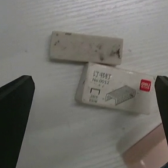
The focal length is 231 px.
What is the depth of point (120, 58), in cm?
17.6
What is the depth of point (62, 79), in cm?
17.8
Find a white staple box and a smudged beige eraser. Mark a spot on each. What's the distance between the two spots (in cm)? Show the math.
White staple box: at (116, 90), depth ≈ 17.0 cm
Smudged beige eraser: at (85, 47), depth ≈ 17.2 cm
Gap in the image plane ≈ 3.8 cm
Depth gap = 17.2 - 17.0 = 0.2 cm
Distance = √(gap in the image plane² + depth gap²) = √(3.8² + 0.2²) = 3.8 cm
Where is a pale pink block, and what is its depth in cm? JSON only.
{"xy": [148, 153], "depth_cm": 16.8}
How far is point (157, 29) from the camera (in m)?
0.193
